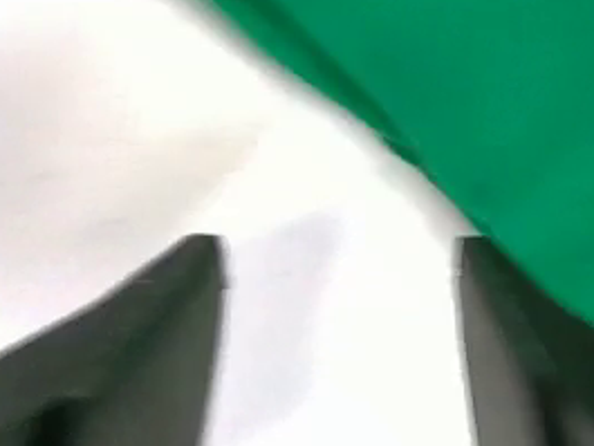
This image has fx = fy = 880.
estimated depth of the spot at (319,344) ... 22.5 centimetres
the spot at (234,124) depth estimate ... 20.2 centimetres
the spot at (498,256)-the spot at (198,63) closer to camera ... the spot at (498,256)
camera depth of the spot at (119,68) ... 19.6 centimetres
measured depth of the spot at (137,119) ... 20.1 centimetres
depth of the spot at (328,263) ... 21.6 centimetres
